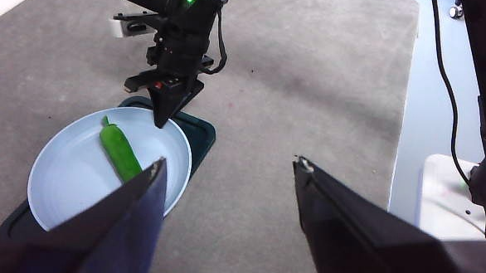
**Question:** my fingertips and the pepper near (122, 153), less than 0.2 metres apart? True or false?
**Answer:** false

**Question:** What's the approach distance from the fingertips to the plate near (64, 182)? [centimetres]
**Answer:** 30.1 centimetres

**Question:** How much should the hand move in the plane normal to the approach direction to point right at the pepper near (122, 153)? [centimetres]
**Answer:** left: 14.4 centimetres, down: 17.4 centimetres

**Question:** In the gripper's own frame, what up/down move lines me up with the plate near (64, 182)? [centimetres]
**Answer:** down: 19.8 centimetres

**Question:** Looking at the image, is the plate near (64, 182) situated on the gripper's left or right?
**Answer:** left

